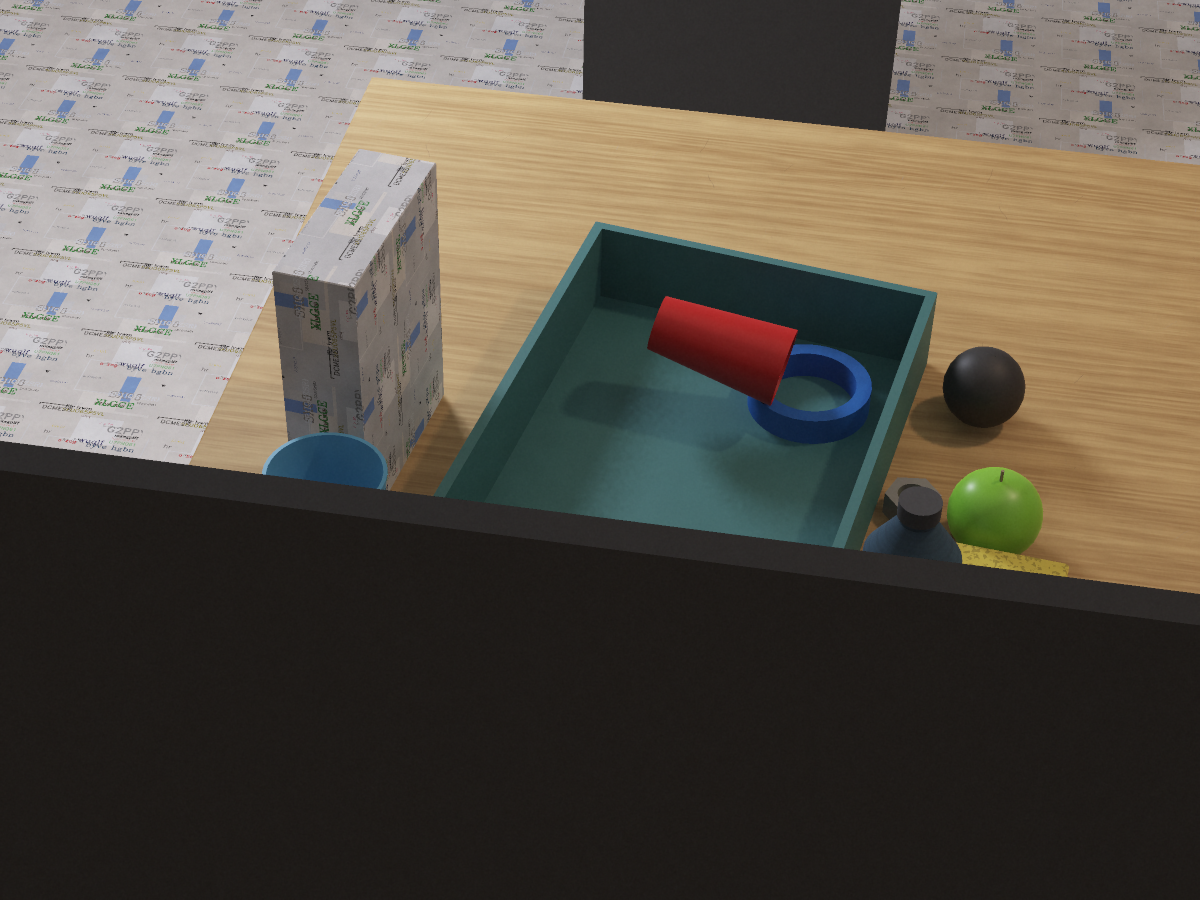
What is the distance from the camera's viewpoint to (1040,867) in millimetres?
1074

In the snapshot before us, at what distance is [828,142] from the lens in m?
2.130

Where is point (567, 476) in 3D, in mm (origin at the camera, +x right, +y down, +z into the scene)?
(-26, 21, 1745)

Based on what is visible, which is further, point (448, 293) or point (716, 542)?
point (448, 293)

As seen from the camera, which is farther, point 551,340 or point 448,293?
point 448,293

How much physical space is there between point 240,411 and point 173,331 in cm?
148.5

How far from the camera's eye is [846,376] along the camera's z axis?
5.991 feet

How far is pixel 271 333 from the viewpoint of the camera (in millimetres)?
1883

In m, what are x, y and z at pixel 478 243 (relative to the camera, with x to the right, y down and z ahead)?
(-0.110, -0.188, 1.990)

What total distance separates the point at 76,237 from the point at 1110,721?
105.31 inches

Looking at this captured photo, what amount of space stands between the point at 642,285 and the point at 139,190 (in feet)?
5.947

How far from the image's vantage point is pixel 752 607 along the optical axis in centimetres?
99.2

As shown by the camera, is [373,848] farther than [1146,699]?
Yes

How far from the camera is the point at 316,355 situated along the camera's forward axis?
1.603m

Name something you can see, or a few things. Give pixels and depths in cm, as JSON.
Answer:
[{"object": "ball", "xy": [984, 387], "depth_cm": 176.1}]

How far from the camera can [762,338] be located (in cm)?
174.2

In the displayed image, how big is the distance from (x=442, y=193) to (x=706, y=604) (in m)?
1.116

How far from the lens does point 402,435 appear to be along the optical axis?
1.735 metres
